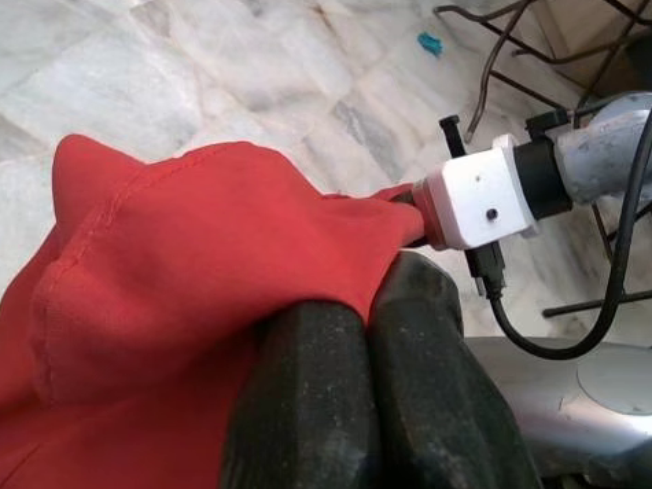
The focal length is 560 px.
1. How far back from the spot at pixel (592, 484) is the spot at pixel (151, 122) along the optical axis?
74.3 centimeters
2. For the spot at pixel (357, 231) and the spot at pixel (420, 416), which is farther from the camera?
the spot at pixel (357, 231)
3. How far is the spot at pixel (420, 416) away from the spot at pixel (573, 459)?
31.2 centimeters
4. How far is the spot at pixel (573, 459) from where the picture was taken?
32.3 centimeters
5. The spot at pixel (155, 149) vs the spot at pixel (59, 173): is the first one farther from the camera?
yes
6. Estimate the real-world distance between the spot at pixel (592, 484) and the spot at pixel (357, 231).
32.0 centimeters
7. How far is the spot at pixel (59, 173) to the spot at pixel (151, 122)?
101.7 centimeters
